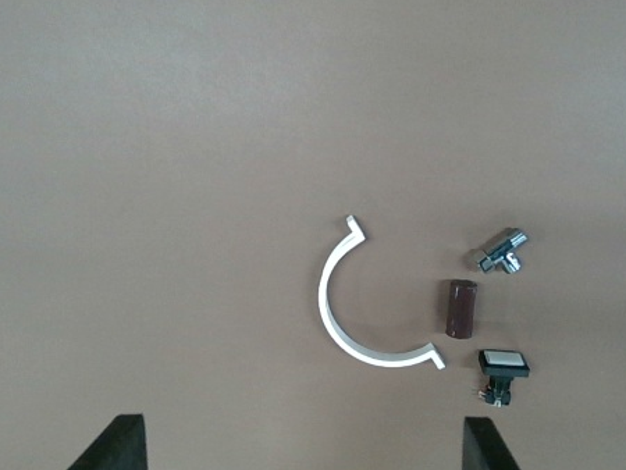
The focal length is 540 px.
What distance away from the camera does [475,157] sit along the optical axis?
1.882 feet

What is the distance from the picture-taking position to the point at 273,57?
57.4 cm

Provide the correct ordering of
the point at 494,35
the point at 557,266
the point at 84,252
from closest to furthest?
1. the point at 494,35
2. the point at 557,266
3. the point at 84,252

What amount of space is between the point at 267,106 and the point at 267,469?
1.435 ft

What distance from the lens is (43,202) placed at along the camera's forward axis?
2.058 ft

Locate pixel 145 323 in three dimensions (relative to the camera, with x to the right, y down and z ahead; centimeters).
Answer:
(-19.7, 10.5, 64.4)

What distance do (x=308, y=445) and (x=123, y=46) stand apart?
50.4cm

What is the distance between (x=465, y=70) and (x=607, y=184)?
0.647ft

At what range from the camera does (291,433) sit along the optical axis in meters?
0.654

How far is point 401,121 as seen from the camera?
574mm

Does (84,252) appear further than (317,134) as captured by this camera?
Yes

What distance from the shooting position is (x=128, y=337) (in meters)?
0.649

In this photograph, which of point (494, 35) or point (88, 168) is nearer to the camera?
point (494, 35)

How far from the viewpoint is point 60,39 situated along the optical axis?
0.591 metres

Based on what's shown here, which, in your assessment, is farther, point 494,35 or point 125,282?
point 125,282

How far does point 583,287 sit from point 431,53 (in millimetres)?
308

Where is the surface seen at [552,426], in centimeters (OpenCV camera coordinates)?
(28.6, 22.8, 62.3)

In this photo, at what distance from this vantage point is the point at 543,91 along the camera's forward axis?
555 millimetres

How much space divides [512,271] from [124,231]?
43.7 cm

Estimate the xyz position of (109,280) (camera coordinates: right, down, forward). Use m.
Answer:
(-0.237, 0.053, 0.638)

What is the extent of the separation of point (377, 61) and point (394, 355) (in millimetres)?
327

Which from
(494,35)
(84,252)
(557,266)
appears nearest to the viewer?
(494,35)

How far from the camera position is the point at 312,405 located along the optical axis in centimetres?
64.5
